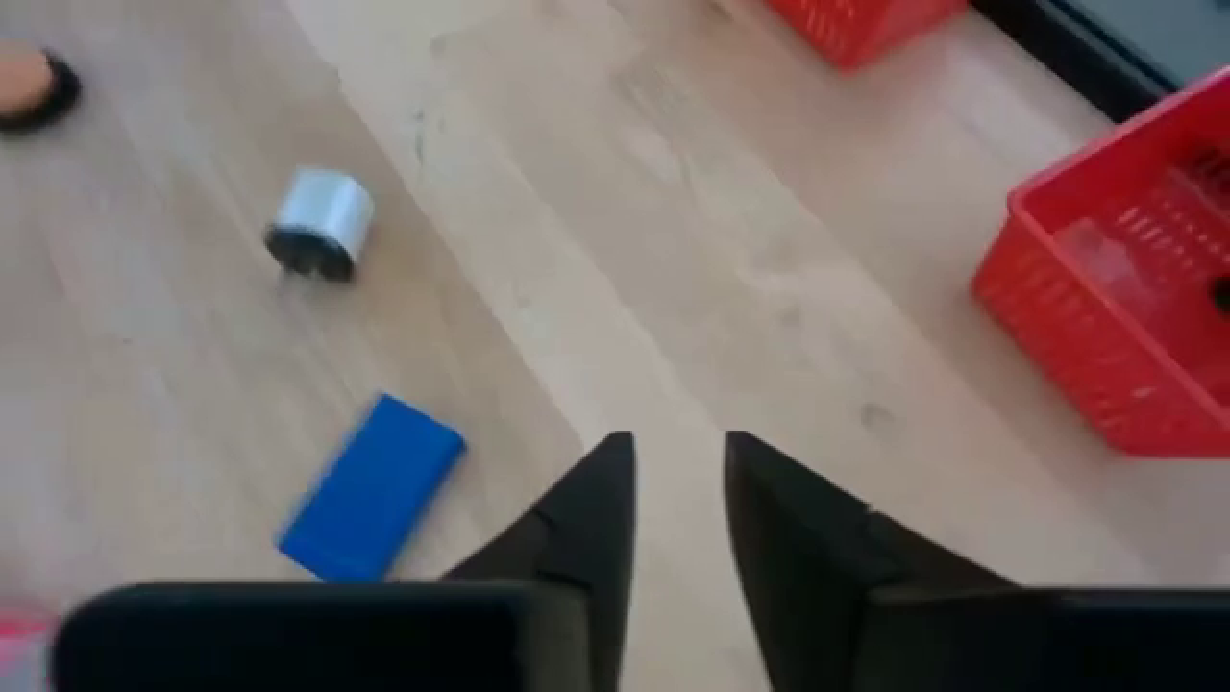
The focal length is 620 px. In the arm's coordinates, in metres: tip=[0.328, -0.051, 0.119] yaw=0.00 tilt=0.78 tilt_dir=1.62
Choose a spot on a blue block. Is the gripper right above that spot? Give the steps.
Blue block: at (375, 487)
Where the gripper would land: (666, 540)
Gap right in the image ≈ -0.097 m
Gap up in the image ≈ 0.015 m
Image right, in the arm's axes = (cos(yaw), sin(yaw)) = (cos(0.00), sin(0.00)) = (1.000, 0.000)
Image up, in the arm's axes = (-sin(yaw), cos(yaw)) = (0.000, 1.000)
Move = gap right * image right + gap up * image up = -0.097 * (1.000, 0.000) + 0.015 * (0.000, 1.000) = (-0.097, 0.015) m
Target = tip + move = (0.328, -0.051) + (-0.097, 0.015) = (0.231, -0.036) m
Distance to move = sqrt((-0.097)^2 + 0.015^2) = 0.098 m
Lined up (within 0.02 m)? 0.098 >= 0.02, so no
